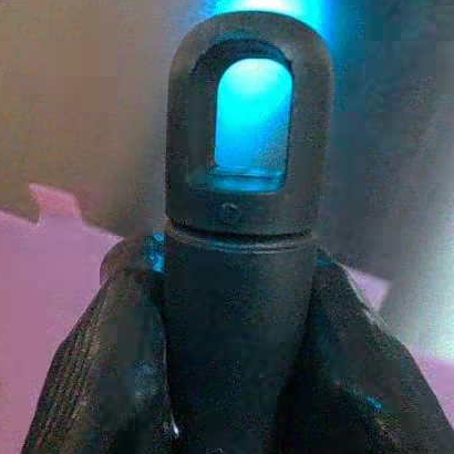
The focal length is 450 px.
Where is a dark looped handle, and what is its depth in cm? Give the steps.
Pixel: (208, 202)
Opposite edges: (243, 234), (254, 12)
Span in pixels = sqrt((254 - 243)**2 + (234 - 12)**2) = 222 px
Physical span ~ 3.0 cm
Depth = focal length * physical span / span in pixels = 450 * 3.0 / 222 = 6.1 cm
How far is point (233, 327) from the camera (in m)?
0.063
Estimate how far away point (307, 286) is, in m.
0.066
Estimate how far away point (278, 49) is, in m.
0.060
